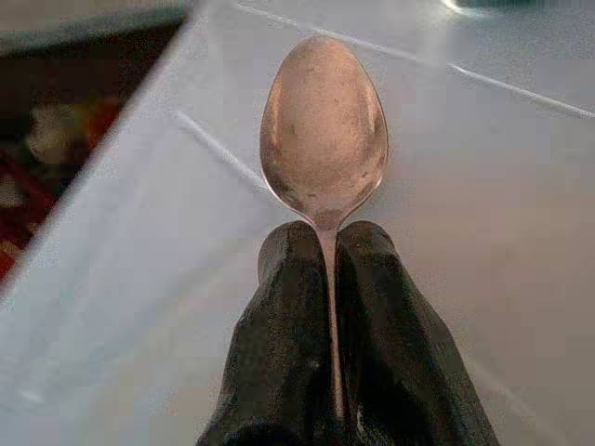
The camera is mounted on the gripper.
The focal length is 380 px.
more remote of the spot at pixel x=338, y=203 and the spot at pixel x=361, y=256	The spot at pixel x=338, y=203.
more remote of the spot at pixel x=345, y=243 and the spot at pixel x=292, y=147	The spot at pixel x=292, y=147.
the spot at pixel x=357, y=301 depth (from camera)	6.8 centimeters.
